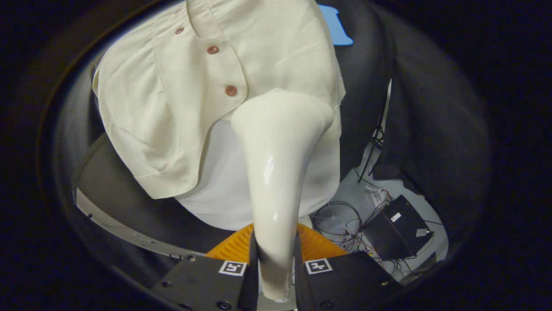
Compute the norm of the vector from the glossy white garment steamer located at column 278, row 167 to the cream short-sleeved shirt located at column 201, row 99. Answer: The distance is about 13.3 cm.
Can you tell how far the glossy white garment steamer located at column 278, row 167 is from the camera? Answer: Around 10.3 cm.
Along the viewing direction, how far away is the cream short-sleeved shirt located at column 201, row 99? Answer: Somewhere near 14.9 cm.
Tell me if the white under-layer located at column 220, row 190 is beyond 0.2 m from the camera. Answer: yes
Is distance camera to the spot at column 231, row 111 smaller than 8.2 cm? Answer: no
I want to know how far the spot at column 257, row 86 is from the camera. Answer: 16.2 cm.
